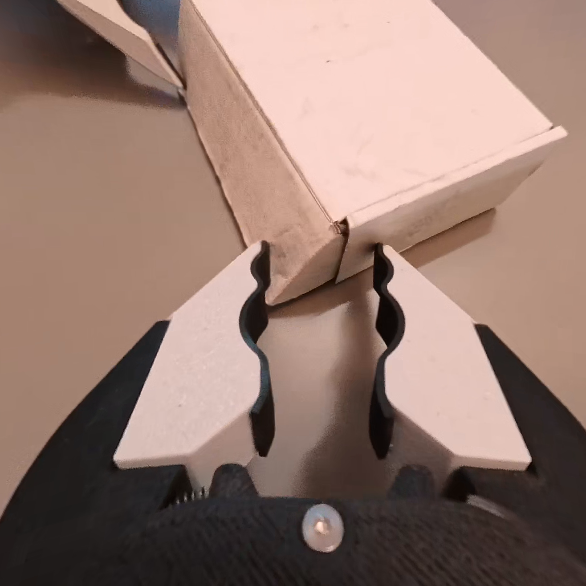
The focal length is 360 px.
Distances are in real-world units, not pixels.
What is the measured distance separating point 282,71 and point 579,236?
173mm

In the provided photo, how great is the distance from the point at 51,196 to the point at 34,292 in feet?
0.168

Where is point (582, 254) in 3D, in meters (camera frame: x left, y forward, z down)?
(-0.153, 0.175, -0.021)

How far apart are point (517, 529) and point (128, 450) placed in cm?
6.3

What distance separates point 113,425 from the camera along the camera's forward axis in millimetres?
71

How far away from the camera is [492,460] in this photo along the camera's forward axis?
0.198ft

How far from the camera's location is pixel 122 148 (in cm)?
19.8

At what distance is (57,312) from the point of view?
0.166 m

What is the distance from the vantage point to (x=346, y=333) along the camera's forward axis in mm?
162

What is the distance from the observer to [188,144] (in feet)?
0.654

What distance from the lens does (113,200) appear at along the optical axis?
7.34 inches

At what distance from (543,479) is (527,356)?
0.396 ft

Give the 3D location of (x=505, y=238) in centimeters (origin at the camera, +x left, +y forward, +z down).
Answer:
(-11.3, 17.9, -3.0)

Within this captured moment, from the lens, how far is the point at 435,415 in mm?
68

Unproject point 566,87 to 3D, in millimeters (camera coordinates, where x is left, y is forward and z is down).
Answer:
(-183, 217, -137)

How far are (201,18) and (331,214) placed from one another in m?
0.116

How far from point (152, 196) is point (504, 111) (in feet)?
0.553

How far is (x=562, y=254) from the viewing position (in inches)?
6.90
